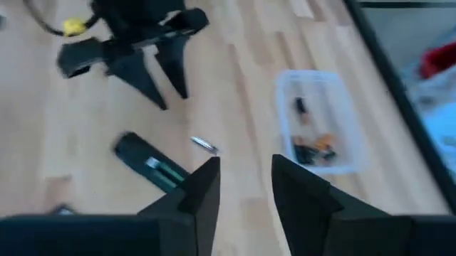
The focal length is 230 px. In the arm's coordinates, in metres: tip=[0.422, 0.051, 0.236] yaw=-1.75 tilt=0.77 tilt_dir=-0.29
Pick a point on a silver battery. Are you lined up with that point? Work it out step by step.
Silver battery: at (204, 145)
Spot straight below the gripper: (216, 207)
Error right in the picture ≈ -0.021 m
Error up in the picture ≈ 0.095 m
Picture right, in the arm's axes = (cos(yaw), sin(yaw)) = (cos(-1.75), sin(-1.75)) = (-0.178, -0.984)
Picture up, in the arm's axes = (-sin(yaw), cos(yaw)) = (0.984, -0.178)
Move = error right × picture right + error up × picture up = -0.021 × (-0.178, -0.984) + 0.095 × (0.984, -0.178) = (0.097, 0.004) m
Target = tip + move = (0.422, 0.051) + (0.097, 0.004) = (0.519, 0.055) m
Distance to move = √(0.097² + 0.004²) = 0.097 m
Lined up (within 0.02 m)? 0.097 ≥ 0.02, so no
